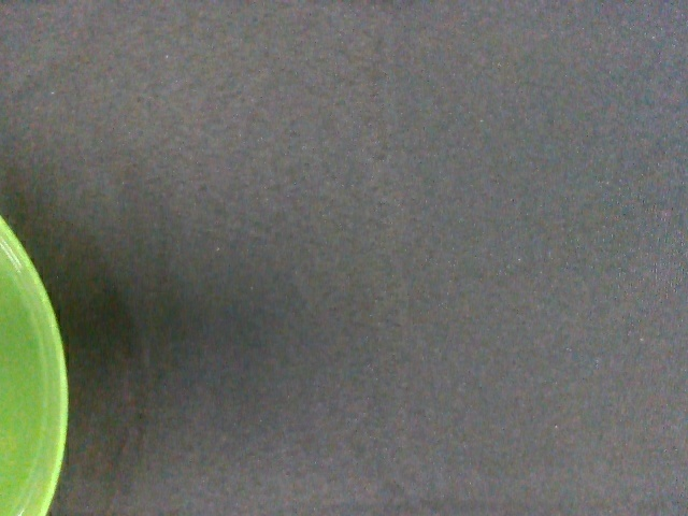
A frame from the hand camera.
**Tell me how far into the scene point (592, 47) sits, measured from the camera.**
23 cm

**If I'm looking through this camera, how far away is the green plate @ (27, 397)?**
22 cm

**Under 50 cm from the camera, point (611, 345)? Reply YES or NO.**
YES

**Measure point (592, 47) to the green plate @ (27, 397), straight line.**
22 cm

